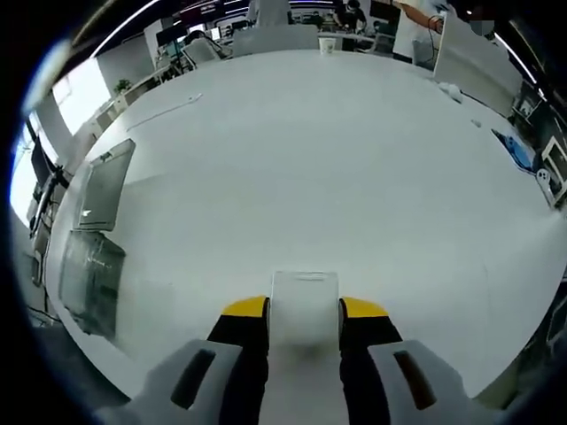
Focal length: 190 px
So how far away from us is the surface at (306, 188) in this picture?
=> The distance from the camera to the surface at (306, 188) is 18.0 centimeters.
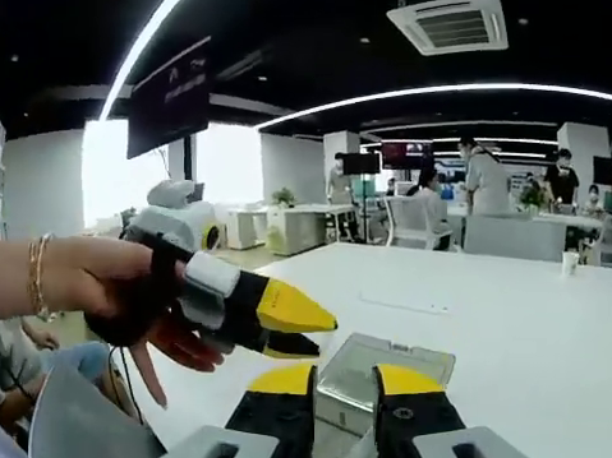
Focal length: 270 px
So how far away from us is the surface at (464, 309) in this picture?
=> The distance from the camera to the surface at (464, 309) is 54.9 centimeters.
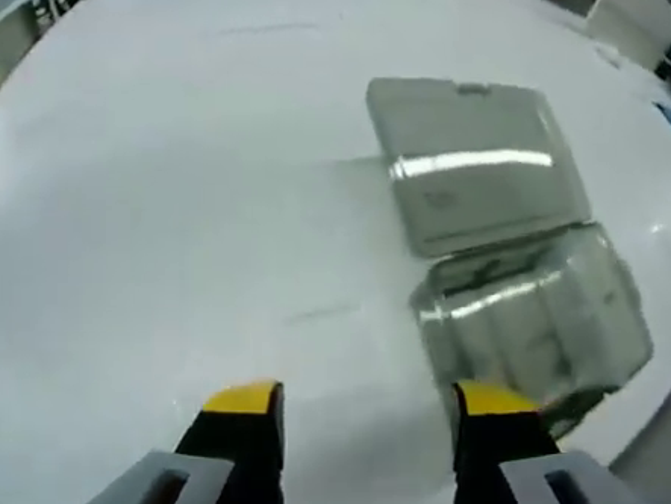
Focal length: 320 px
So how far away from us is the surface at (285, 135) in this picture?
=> The distance from the camera to the surface at (285, 135) is 25.2 centimeters.
